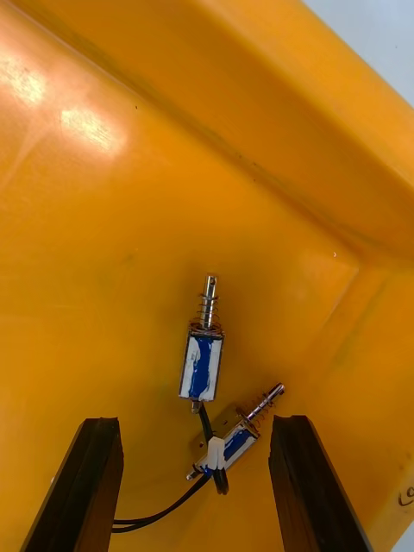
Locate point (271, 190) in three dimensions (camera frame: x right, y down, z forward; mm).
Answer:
(31, -33, 145)

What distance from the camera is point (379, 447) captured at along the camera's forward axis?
11.7 centimetres

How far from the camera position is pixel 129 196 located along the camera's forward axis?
135mm

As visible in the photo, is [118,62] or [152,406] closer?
[118,62]

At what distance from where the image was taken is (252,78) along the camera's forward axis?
8.2 centimetres

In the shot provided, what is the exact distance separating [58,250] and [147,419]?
0.086m

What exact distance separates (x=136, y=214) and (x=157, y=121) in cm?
3.7

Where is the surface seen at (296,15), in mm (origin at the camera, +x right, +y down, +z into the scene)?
(21, -54, 72)

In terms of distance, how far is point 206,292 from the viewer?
0.466ft

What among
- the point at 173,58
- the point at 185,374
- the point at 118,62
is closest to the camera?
the point at 173,58

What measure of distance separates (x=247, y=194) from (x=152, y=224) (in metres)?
0.043

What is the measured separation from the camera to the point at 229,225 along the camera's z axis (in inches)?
5.76

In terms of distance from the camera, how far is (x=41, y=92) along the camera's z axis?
122 millimetres

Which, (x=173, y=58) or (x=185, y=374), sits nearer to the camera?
(x=173, y=58)

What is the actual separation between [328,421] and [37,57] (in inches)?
7.02

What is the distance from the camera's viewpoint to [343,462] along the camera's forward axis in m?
0.124

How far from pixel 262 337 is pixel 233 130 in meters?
0.093

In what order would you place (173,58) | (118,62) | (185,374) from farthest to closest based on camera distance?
(185,374), (118,62), (173,58)

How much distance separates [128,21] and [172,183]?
2.28 inches

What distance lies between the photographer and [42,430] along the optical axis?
146 millimetres

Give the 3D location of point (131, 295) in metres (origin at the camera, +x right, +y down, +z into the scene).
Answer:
(-0.028, 0.012, 0.143)

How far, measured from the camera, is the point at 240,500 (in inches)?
6.19

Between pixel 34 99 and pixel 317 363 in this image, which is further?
pixel 317 363
